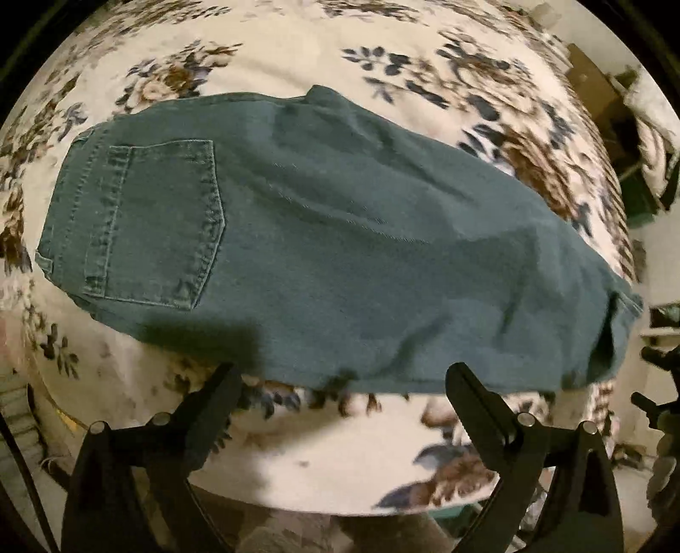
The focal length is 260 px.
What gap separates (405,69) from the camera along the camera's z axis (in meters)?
0.196

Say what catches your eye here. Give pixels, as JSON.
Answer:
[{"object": "floral blanket", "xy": [340, 55]}, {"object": "pants", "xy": [323, 255]}]

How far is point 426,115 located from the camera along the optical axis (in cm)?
19.6

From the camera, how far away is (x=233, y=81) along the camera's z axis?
178 millimetres

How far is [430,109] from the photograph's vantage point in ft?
0.648
